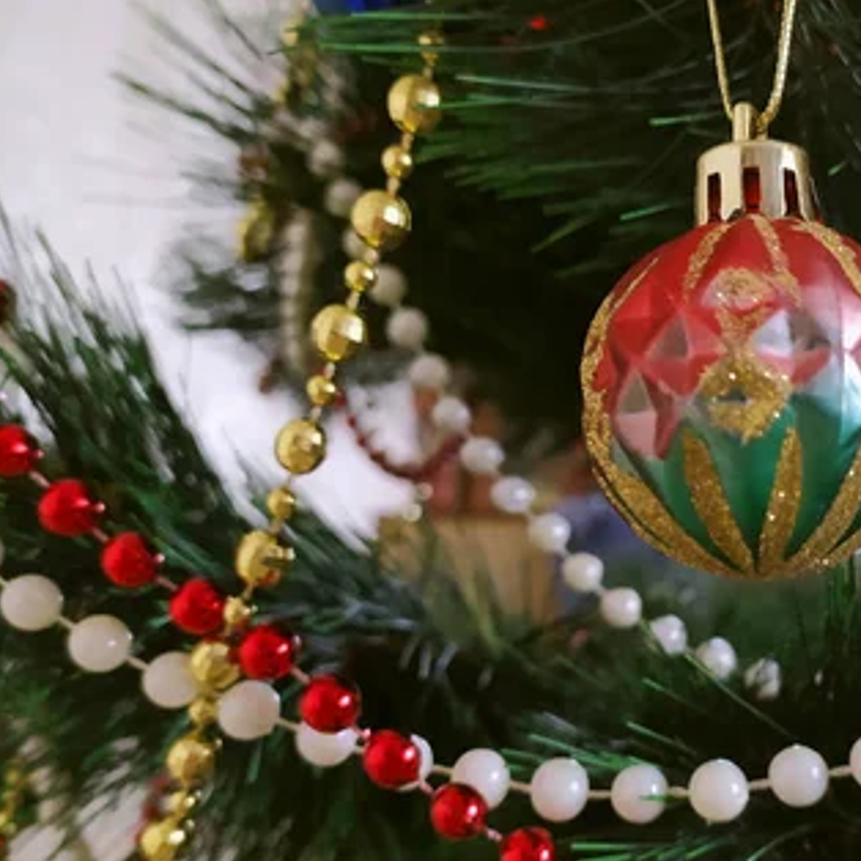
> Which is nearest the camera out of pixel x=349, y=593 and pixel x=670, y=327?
pixel x=670, y=327
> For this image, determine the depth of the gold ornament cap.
0.203 metres
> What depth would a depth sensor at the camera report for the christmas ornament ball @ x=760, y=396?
0.189 metres
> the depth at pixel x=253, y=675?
0.225 metres
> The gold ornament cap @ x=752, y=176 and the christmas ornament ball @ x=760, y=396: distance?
0.030 metres
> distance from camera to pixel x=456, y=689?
0.273 metres
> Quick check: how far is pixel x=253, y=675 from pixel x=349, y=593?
0.038 metres
